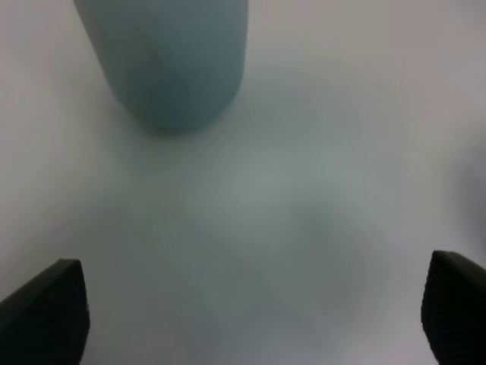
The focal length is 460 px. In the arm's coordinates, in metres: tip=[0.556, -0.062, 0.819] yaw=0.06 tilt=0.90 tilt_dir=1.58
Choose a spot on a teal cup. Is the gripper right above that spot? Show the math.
Teal cup: pixel (171, 61)
Spot straight below the gripper: (240, 349)
Error right in the picture ≈ -0.029 m
Error up in the picture ≈ 0.095 m
Picture right, in the arm's axes = (cos(yaw), sin(yaw)) = (cos(0.06), sin(0.06)) = (0.998, 0.060)
Picture up, in the arm's axes = (-sin(yaw), cos(yaw)) = (-0.060, 0.998)
Move = error right × picture right + error up × picture up = -0.029 × (0.998, 0.060) + 0.095 × (-0.060, 0.998) = (-0.035, 0.093) m
New position = tip + move = (0.556, -0.062) + (-0.035, 0.093) = (0.521, 0.031) m
Length of the move = √((-0.035)² + 0.093²) = 0.099 m
Lined up (within 0.02 m)? 0.099 ≥ 0.02, so no
